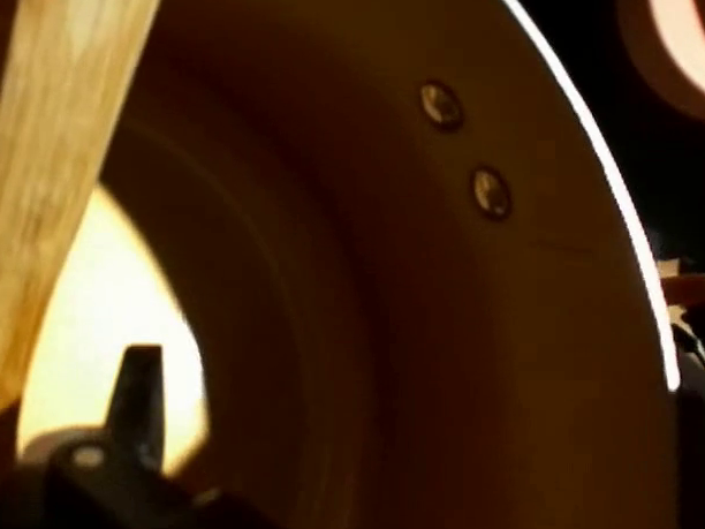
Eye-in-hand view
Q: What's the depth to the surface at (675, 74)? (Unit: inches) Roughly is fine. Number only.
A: 6
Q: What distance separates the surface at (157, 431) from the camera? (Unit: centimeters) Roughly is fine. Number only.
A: 13
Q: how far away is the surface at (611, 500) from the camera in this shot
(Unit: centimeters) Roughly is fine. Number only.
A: 16
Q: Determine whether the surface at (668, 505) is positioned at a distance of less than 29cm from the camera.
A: Yes
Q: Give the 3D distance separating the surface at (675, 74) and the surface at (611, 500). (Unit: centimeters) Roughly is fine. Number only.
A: 7
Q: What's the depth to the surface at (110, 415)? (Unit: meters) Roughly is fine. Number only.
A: 0.13
